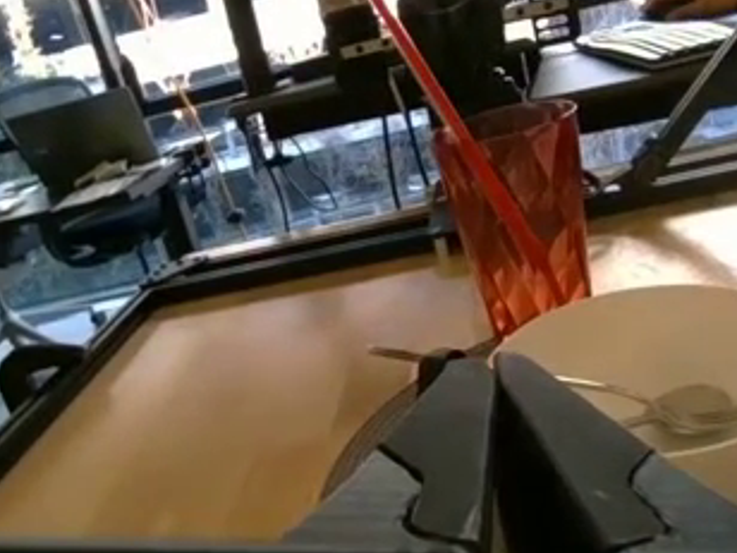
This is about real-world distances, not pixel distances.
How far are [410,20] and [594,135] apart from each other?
1.648 feet

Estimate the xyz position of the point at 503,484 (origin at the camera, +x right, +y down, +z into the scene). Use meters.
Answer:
(0.016, 0.024, 0.089)

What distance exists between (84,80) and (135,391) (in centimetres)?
294.8

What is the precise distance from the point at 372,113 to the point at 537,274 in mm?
652

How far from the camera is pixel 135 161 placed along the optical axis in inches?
90.12

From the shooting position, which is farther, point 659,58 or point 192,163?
point 192,163

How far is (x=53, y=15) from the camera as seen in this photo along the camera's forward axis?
3247mm

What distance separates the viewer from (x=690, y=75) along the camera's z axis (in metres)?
0.915

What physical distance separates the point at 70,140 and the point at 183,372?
182.8 centimetres

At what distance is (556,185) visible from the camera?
1.440ft

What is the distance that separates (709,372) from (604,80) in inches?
26.75

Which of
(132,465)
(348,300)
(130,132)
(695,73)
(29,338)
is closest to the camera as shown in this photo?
(132,465)

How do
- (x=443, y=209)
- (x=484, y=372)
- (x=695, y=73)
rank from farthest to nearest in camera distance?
(x=695, y=73), (x=443, y=209), (x=484, y=372)

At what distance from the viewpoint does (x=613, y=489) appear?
0.218 ft

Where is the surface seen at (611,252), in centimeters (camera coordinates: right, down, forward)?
(20.4, -2.0, 64.1)

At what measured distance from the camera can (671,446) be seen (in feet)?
1.253

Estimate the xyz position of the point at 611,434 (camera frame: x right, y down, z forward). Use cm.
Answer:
(2.5, 1.6, 7.8)

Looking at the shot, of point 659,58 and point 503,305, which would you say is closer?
point 503,305

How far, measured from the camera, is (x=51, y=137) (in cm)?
226.1

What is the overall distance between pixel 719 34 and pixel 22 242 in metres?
2.485

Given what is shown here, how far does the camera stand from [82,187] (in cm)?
220.2

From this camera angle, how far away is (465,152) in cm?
43.3
